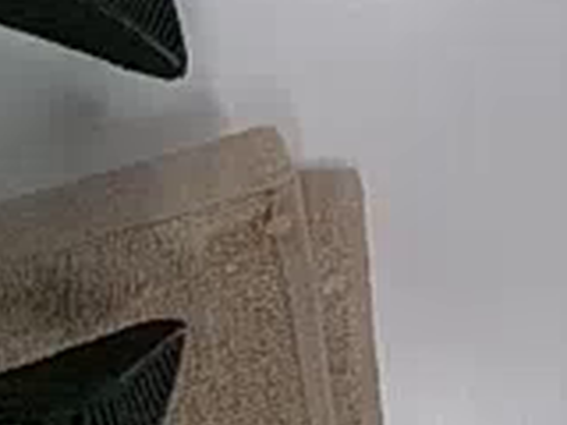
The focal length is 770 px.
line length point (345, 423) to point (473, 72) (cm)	13
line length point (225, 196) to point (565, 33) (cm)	15
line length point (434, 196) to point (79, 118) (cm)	12
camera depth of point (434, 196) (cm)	27
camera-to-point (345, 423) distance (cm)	25
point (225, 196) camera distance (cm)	23
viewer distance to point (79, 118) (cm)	22
